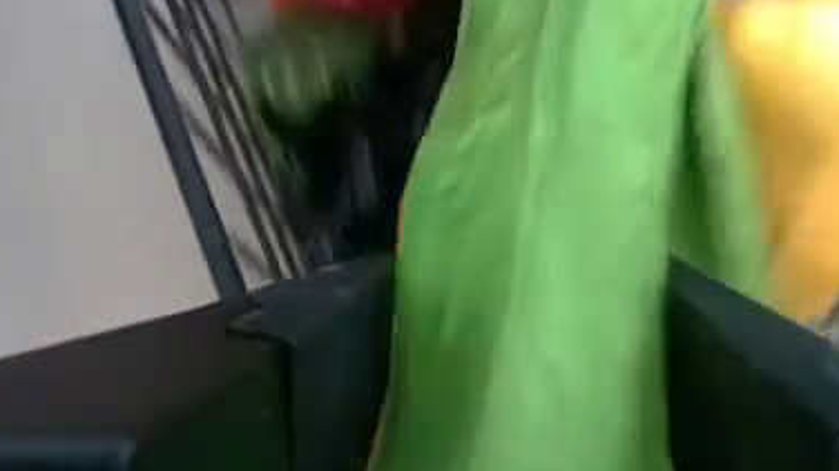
In this camera frame, is the long green beans @ x=554, y=226 above or below where the gripper is pointing, i.e. should it move up or down?
Up.
